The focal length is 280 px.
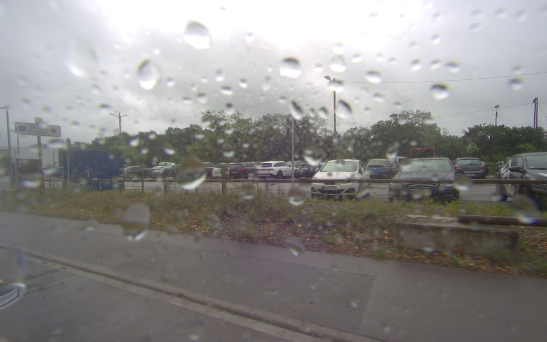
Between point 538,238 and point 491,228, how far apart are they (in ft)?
3.95

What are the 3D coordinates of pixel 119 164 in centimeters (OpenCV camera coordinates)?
(-936, -70, 1693)

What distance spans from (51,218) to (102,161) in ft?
28.4

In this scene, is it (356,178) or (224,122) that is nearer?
(356,178)

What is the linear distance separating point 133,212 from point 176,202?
120 cm

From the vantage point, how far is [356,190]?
9001mm

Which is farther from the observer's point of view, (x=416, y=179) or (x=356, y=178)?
(x=356, y=178)

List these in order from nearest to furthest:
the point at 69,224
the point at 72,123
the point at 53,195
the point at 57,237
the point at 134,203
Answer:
1. the point at 57,237
2. the point at 69,224
3. the point at 134,203
4. the point at 53,195
5. the point at 72,123

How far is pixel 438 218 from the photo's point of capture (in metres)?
4.82

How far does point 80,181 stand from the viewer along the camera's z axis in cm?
1399

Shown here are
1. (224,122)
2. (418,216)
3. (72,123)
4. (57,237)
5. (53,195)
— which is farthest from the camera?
(72,123)

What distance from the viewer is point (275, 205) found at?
6975 millimetres

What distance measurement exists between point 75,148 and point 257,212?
14.5 m

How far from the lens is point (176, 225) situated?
21.5ft

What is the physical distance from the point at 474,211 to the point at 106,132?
1502cm

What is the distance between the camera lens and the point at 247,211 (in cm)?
675

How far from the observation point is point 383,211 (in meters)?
5.78

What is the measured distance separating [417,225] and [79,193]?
42.4 feet

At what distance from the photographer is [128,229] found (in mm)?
6660

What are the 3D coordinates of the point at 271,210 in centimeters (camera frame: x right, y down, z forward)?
(-5, 78, 674)

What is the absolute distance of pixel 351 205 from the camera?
662 centimetres

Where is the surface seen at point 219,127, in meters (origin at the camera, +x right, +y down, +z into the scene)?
(-1.90, -1.62, 9.76)

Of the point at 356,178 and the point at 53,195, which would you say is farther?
the point at 53,195
